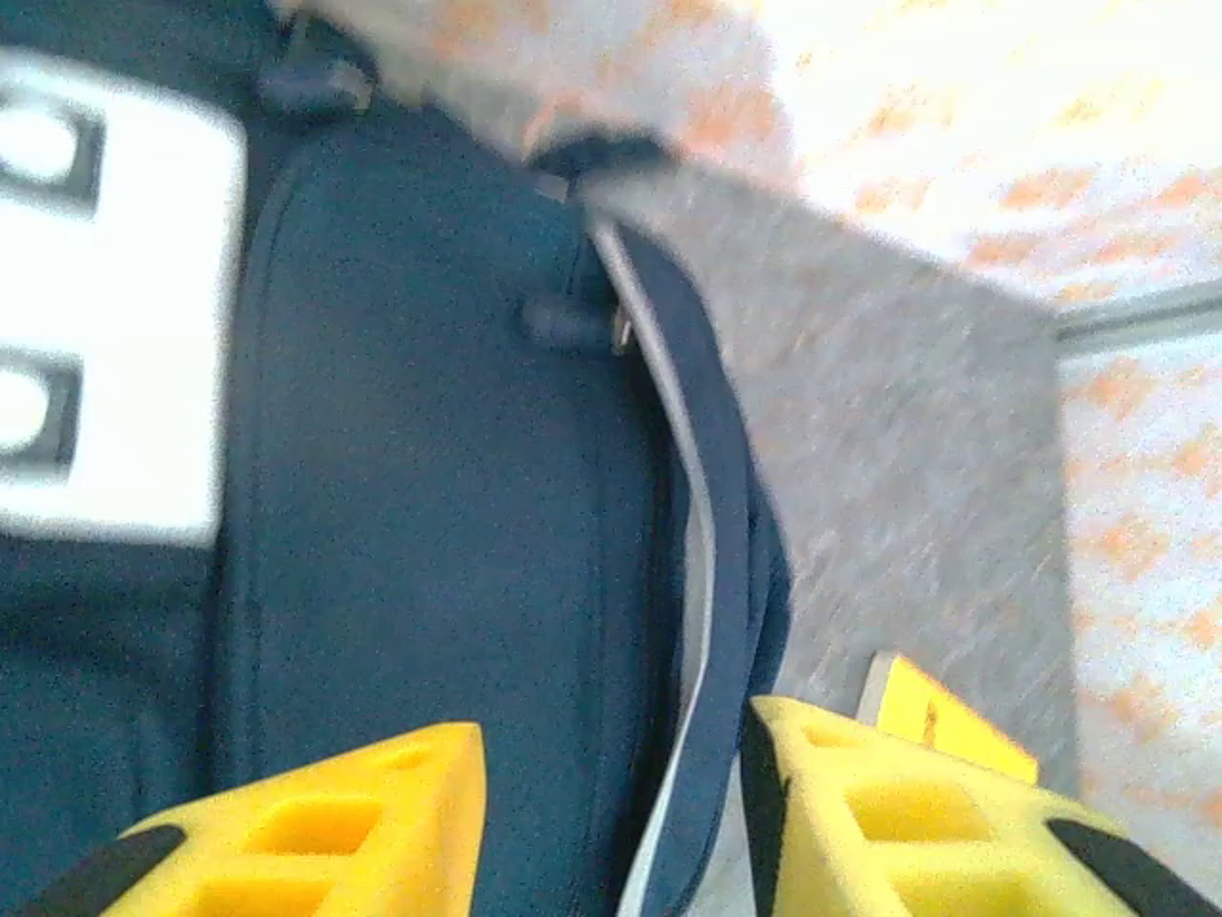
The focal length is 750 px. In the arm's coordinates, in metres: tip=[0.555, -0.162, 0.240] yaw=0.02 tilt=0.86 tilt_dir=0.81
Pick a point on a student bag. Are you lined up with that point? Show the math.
Student bag: at (440, 497)
Spot straight below the gripper: (332, 654)
Error right in the picture ≈ 0.026 m
Error up in the picture ≈ 0.037 m
Picture right, in the arm's axes = (cos(yaw), sin(yaw)) = (cos(0.02), sin(0.02)) = (1.000, 0.020)
Picture up, in the arm's axes = (-sin(yaw), cos(yaw)) = (-0.020, 1.000)
Move = error right × picture right + error up × picture up = 0.026 × (1.000, 0.020) + 0.037 × (-0.020, 1.000) = (0.025, 0.038) m
Goal = tip + move = (0.555, -0.162) + (0.025, 0.038) = (0.580, -0.124) m
Length of the move = √(0.025² + 0.038²) = 0.045 m
Lined up (within 0.02 m)? 0.045 ≥ 0.02, so no
